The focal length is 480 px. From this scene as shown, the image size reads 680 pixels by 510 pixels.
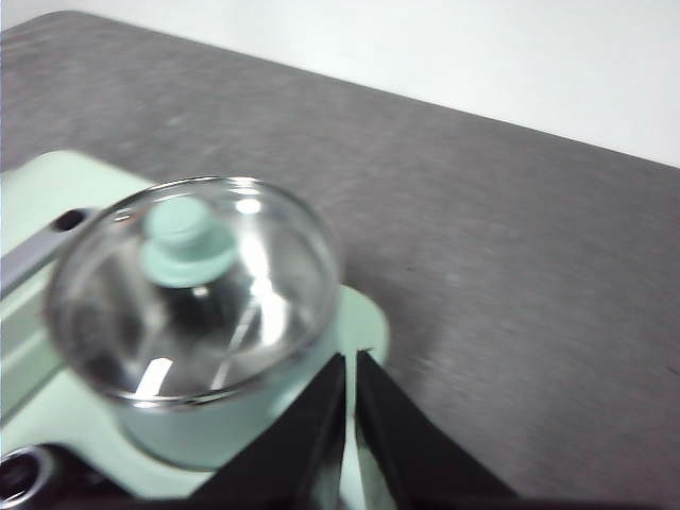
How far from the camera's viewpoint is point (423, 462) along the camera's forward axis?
0.240 ft

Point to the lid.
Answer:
(191, 287)

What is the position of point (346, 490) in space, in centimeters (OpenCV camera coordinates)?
(-0.1, 11.2, 22.7)

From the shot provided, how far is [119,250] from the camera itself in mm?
305

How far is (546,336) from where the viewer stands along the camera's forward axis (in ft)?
1.348

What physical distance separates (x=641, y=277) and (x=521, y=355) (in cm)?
15.9

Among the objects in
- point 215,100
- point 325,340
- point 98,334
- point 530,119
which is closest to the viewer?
point 325,340

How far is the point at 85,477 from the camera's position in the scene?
10.89 inches

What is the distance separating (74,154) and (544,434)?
45.5 centimetres

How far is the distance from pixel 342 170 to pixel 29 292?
0.347 meters

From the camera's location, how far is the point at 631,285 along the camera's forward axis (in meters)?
0.450

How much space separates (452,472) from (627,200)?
55.3 cm

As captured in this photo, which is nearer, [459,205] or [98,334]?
[98,334]

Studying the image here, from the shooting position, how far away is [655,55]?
19.84 inches

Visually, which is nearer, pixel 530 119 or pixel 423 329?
pixel 423 329

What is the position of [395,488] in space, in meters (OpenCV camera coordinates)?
(0.007, 0.034, 0.070)

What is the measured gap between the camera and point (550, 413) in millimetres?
364

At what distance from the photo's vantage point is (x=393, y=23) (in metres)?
0.623
